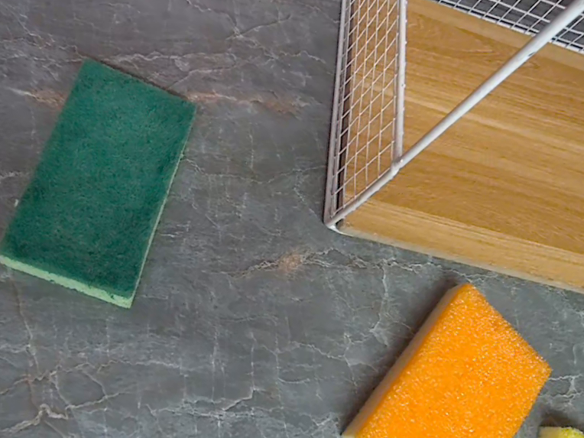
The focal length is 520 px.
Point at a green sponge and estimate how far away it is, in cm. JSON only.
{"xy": [86, 215], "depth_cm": 26.4}
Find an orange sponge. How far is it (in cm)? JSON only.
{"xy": [433, 429], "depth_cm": 27.3}
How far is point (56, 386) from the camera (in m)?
0.26
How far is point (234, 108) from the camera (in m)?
0.33
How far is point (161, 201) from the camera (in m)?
0.28
